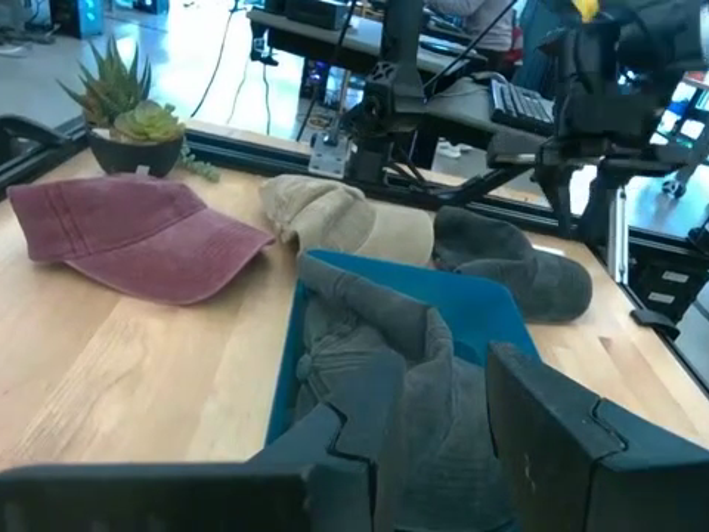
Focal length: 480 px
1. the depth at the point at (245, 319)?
422 mm
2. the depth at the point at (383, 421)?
69 mm
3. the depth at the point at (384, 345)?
326 mm
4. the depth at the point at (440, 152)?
1142 mm
